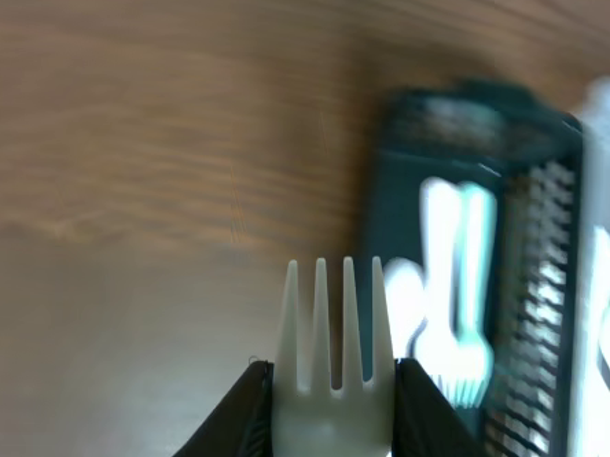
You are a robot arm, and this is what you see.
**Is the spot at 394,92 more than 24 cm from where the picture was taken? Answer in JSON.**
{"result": true}

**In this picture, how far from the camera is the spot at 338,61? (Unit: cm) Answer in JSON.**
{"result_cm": 32.8}

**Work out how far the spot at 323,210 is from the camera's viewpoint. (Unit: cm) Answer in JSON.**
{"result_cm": 32.0}

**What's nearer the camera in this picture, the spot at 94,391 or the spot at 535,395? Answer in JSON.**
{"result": "spot at 535,395"}

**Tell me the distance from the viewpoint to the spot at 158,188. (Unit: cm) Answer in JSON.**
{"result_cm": 31.1}

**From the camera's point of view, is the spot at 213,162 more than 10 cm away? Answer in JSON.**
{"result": true}

